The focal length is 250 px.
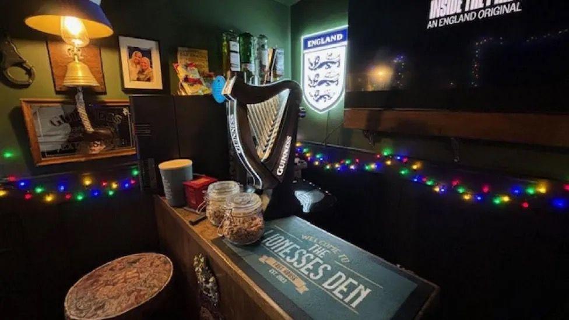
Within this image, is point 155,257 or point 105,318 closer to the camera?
point 105,318

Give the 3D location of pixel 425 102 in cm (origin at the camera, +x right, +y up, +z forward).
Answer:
(85, 34, 150)

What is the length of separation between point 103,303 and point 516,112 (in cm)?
216

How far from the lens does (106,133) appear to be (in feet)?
5.70

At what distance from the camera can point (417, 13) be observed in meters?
1.48

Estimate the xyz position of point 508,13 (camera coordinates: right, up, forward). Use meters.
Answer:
(1.04, 0.68, 1.17)

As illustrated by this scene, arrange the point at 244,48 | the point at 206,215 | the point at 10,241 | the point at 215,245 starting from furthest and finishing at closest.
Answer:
the point at 244,48
the point at 10,241
the point at 206,215
the point at 215,245

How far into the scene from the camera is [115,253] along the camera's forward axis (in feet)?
6.08

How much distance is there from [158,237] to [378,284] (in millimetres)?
1657

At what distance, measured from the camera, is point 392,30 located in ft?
5.28

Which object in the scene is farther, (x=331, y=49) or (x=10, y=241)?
(x=331, y=49)

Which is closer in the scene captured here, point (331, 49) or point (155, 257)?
point (155, 257)

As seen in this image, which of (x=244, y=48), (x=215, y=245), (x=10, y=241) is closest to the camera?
(x=215, y=245)

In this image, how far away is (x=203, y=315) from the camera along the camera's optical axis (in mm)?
1167

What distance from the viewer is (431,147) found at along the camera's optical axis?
1712 mm

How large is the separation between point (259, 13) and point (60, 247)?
2427 mm

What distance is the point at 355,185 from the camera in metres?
2.16

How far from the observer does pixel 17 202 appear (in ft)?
4.93

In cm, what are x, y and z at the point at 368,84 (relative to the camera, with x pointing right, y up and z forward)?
(60, 54, 179)

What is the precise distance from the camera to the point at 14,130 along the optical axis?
149cm

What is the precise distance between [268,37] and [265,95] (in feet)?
5.43

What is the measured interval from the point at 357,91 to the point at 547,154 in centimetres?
110

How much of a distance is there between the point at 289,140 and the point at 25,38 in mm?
1668
